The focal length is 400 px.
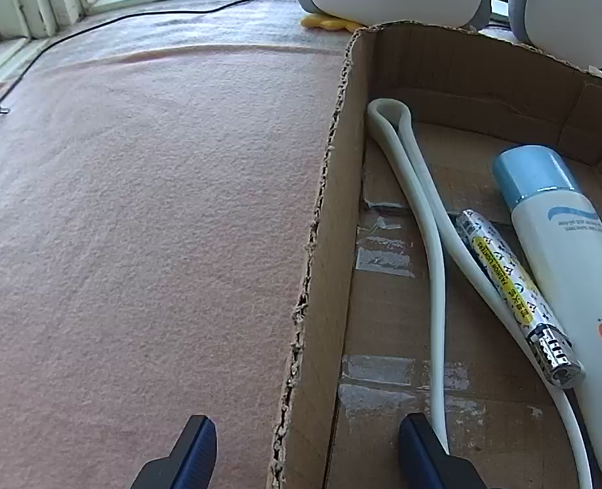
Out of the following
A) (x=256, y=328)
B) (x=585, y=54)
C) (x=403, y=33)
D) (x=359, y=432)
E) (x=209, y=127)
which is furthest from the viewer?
(x=585, y=54)

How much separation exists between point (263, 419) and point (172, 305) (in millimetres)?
60

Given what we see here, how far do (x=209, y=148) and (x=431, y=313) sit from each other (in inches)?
5.84

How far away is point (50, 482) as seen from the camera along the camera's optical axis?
0.109m

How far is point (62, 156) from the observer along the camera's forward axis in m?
0.225

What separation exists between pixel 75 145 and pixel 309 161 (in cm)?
15.4

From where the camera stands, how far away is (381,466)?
11.1 cm

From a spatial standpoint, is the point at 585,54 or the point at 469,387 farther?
the point at 585,54

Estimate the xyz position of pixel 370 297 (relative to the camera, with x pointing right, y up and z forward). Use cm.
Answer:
(2.7, -2.0, 15.2)

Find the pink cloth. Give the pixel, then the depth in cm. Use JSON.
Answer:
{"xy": [105, 251], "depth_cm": 17.5}

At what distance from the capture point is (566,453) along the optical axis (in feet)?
0.350

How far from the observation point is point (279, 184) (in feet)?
0.644

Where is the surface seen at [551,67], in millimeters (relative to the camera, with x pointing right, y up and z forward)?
(136, 106, 179)

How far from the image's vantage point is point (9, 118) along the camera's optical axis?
27.5cm

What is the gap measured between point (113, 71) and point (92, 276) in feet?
0.722

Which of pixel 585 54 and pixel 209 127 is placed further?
pixel 585 54

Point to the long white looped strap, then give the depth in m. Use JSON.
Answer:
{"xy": [436, 277], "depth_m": 0.141}

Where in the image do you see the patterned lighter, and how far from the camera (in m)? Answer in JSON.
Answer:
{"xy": [515, 293], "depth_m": 0.124}

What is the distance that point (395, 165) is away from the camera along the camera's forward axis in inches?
7.19

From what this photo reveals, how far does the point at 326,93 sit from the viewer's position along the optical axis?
25.1 cm
